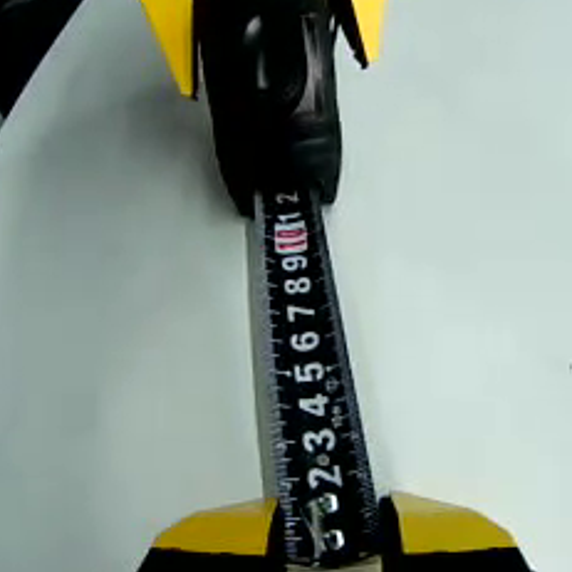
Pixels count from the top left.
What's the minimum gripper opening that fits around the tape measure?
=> Probably around 2.2 centimeters.
